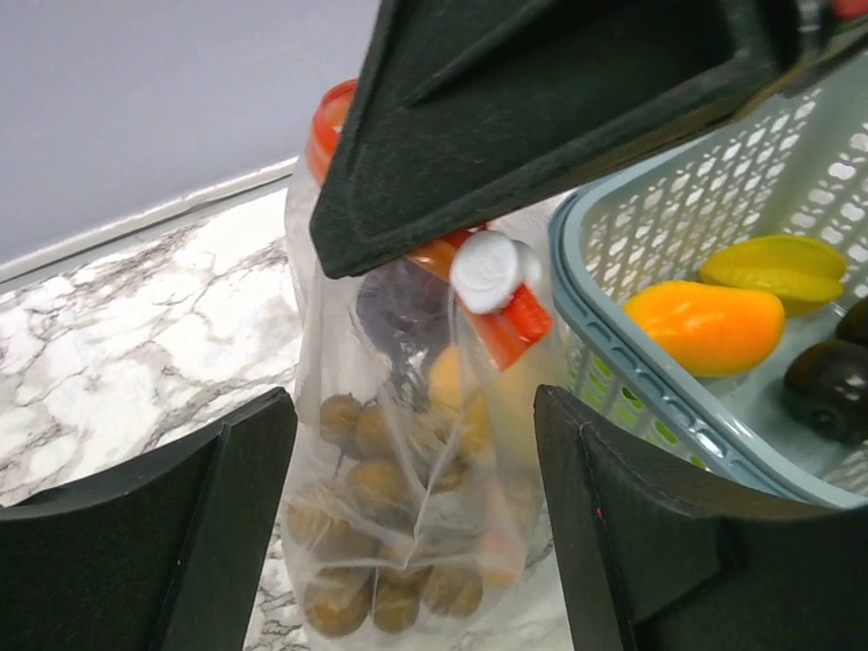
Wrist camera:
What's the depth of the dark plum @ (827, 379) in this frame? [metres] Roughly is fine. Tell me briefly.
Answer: Around 0.33 metres.
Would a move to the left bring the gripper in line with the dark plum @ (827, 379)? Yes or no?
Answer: No.
